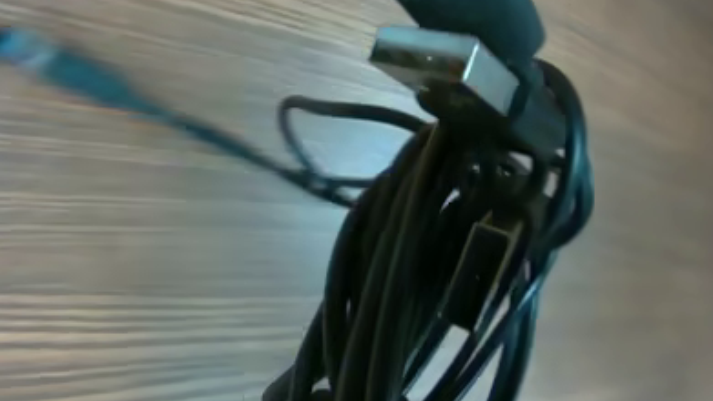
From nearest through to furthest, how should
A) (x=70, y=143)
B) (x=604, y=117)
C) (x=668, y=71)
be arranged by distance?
(x=70, y=143) < (x=604, y=117) < (x=668, y=71)

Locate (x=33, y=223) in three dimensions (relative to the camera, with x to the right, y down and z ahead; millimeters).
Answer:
(-122, 9, 224)

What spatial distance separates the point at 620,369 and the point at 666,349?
0.282ft

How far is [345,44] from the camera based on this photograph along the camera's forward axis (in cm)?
28.8

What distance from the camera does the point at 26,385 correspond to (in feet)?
0.771

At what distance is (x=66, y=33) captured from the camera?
0.216 m

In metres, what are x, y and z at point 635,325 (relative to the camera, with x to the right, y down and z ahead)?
(0.259, 0.116, 0.541)

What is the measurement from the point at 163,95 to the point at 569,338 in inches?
14.83

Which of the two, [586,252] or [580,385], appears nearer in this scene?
[586,252]

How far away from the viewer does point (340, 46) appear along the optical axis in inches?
11.25

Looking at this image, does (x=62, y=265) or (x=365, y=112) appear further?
(x=365, y=112)

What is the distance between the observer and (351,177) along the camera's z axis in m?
0.307

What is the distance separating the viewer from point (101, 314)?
0.246m

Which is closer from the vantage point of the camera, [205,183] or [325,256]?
[205,183]

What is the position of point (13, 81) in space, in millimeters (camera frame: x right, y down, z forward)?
(-121, -42, 210)

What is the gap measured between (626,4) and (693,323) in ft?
1.244

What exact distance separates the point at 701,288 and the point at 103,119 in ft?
1.991

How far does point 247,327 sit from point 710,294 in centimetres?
55.3

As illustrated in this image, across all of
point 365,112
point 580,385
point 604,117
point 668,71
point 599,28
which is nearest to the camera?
point 365,112

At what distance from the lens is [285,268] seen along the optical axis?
296mm

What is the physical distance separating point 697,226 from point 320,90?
45.6 cm

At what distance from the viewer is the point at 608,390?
53.9 centimetres

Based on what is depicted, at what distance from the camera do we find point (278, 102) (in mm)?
273
